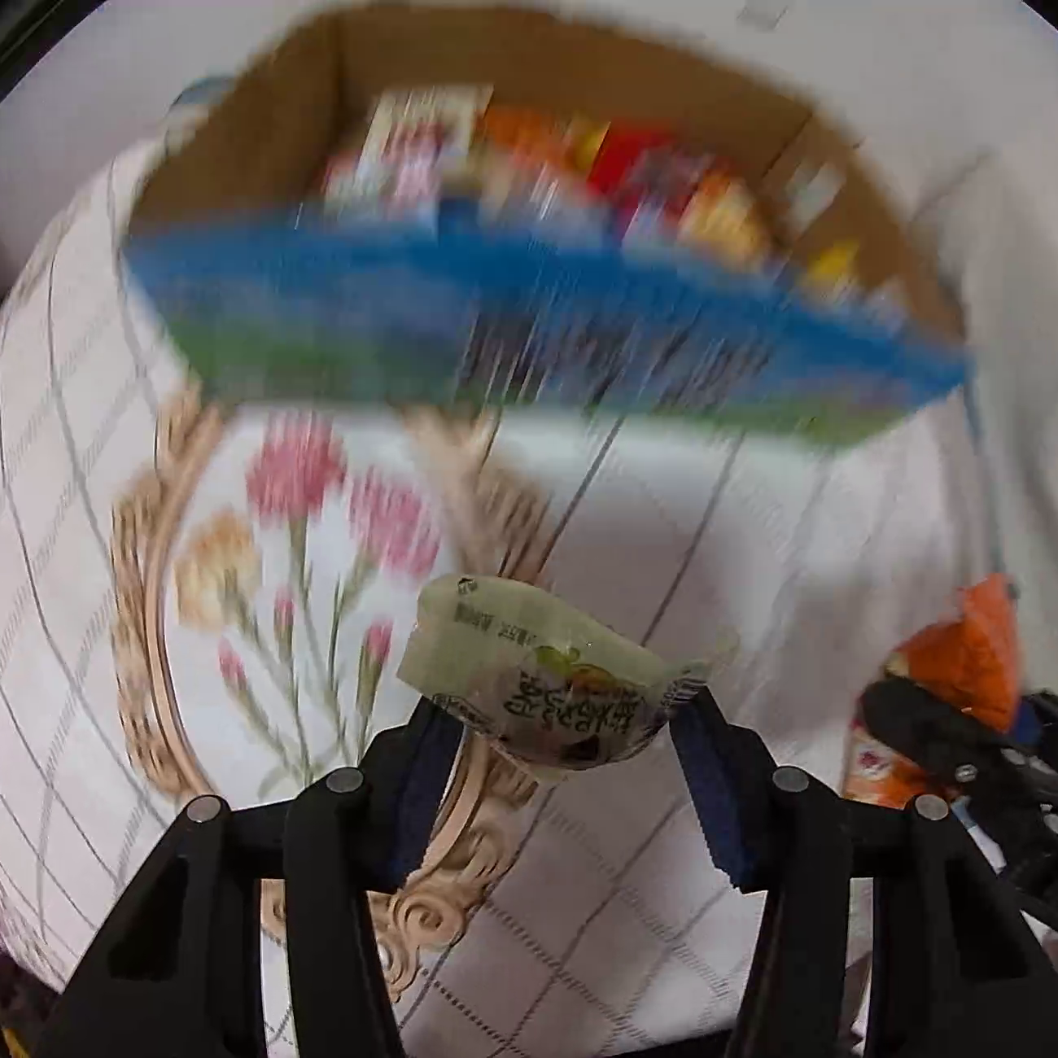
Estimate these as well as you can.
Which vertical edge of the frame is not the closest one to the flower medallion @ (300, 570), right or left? Right.
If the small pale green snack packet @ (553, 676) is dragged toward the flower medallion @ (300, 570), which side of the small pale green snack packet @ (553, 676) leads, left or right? Left.
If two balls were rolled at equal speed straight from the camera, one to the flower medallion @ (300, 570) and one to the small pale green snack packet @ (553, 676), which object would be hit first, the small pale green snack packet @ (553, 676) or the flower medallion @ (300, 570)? The small pale green snack packet.
